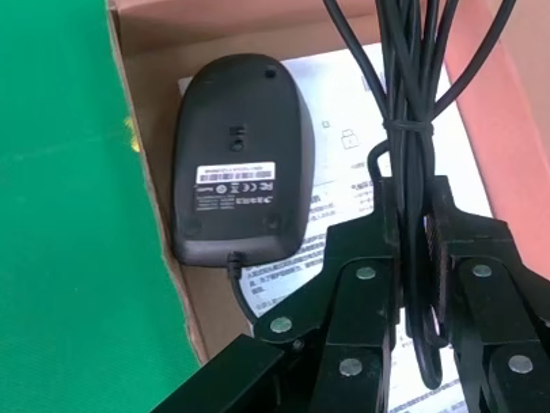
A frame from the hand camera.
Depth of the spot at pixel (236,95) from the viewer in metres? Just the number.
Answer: 0.273
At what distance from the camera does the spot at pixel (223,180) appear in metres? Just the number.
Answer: 0.264
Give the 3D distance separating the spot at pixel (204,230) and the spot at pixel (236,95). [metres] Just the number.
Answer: 0.063
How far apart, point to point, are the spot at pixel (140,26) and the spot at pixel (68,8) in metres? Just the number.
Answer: 0.051
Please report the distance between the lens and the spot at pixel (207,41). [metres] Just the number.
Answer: 0.303
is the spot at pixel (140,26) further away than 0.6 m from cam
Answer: no
